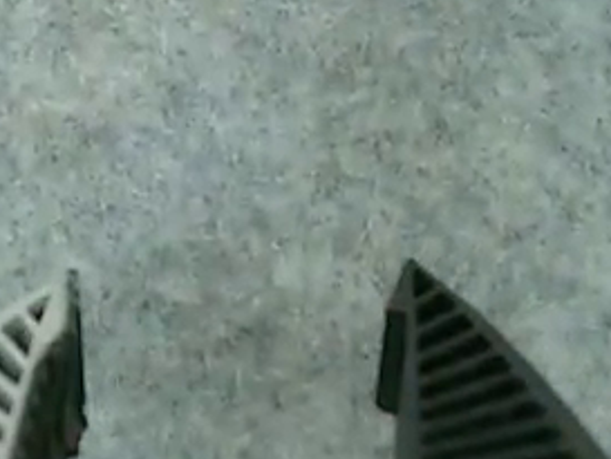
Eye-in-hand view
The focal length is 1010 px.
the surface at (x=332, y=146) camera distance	0.197 meters
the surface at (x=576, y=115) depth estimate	0.214 meters
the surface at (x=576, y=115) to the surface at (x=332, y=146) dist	0.054 meters
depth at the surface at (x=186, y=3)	0.193 meters
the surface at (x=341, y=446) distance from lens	0.188 meters
